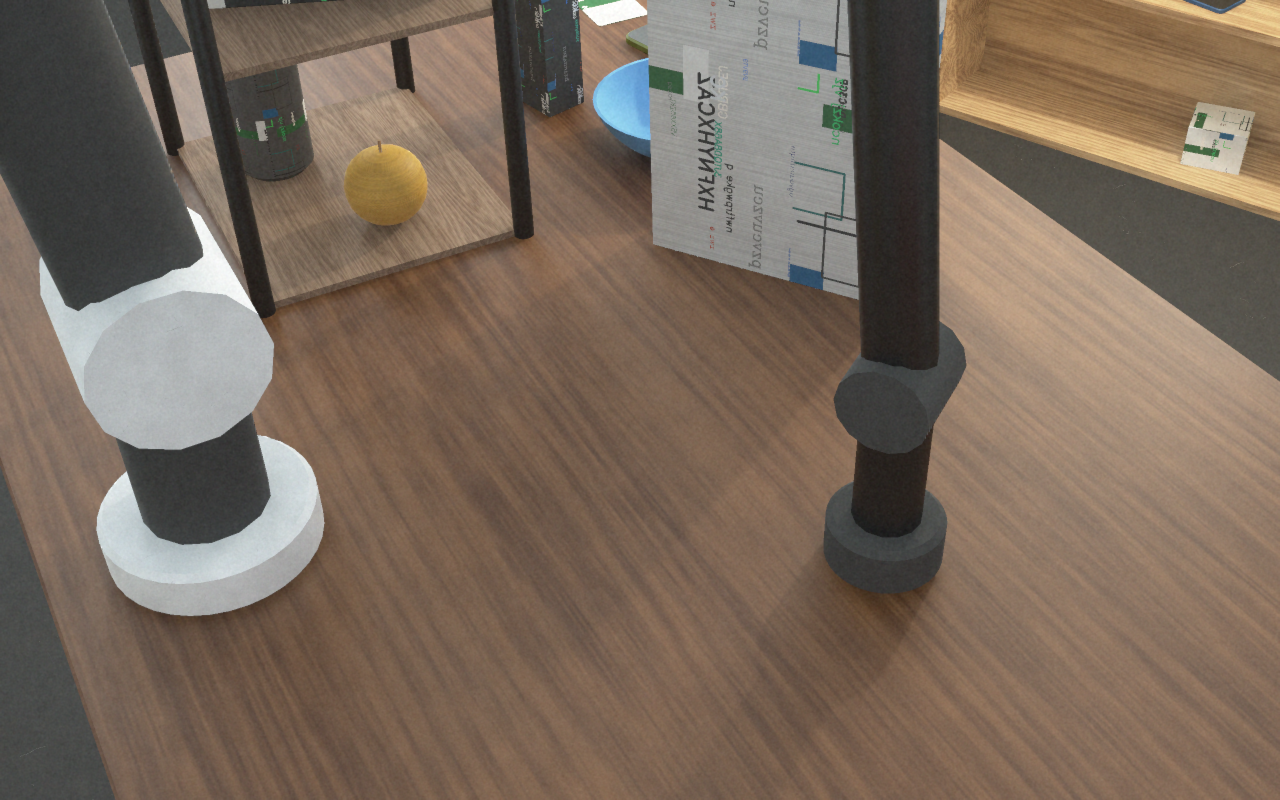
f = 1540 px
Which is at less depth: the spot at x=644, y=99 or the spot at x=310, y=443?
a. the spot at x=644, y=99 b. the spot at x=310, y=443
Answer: b
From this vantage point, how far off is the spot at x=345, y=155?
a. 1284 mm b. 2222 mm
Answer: a
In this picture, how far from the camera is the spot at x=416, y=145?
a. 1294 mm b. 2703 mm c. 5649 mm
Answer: a
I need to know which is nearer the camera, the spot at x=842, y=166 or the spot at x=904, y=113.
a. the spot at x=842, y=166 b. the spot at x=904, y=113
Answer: b
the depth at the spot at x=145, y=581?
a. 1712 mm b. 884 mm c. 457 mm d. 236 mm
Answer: b
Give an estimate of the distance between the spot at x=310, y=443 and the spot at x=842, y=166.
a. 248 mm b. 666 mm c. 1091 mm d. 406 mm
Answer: d
